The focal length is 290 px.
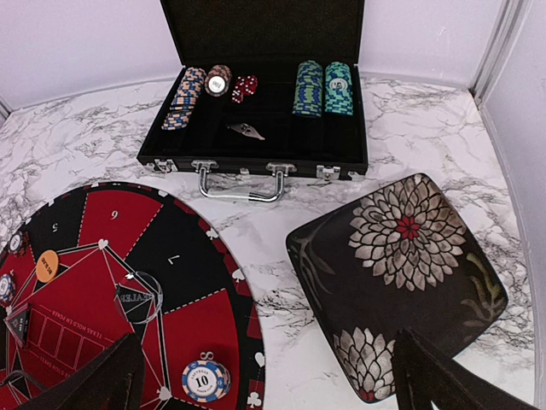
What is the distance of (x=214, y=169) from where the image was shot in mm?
368

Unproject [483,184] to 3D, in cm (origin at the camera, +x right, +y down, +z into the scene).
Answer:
(29.8, -2.6, 32.6)

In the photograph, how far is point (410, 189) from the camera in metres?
0.31

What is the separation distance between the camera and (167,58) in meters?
0.49

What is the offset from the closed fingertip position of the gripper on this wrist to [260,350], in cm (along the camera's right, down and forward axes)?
(-0.6, 9.3, 17.1)

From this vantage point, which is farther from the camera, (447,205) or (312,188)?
(312,188)

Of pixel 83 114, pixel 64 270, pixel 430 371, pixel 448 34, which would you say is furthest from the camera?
pixel 83 114

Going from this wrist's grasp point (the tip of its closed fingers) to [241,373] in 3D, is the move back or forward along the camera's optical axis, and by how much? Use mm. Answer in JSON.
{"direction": "forward", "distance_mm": 161}

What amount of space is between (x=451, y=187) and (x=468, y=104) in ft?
0.64

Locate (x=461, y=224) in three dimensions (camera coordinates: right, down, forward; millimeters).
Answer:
(219, 24, 278)

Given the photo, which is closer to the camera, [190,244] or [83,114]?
[190,244]

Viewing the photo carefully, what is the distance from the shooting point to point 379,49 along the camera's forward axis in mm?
432

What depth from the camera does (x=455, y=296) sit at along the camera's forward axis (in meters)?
0.26

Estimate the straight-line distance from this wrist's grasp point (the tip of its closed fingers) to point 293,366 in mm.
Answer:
195

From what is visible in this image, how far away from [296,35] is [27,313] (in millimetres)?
570

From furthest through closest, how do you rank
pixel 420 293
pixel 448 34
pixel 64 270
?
pixel 448 34 → pixel 64 270 → pixel 420 293

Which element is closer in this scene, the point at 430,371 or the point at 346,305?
the point at 430,371

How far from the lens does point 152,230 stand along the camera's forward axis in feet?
1.14

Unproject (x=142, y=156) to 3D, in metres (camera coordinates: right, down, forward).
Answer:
(-0.166, -0.062, 0.369)

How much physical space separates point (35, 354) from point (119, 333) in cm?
15.1

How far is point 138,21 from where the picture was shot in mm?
421

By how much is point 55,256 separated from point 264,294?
30.2 centimetres

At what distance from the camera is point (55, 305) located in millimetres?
307

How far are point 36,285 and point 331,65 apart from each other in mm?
548

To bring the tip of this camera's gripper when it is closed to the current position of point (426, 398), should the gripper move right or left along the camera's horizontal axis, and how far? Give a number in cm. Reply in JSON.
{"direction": "right", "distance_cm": 5.1}

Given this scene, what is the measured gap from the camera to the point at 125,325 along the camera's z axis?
11.38 inches

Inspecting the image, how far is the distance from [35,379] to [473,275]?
55.1cm
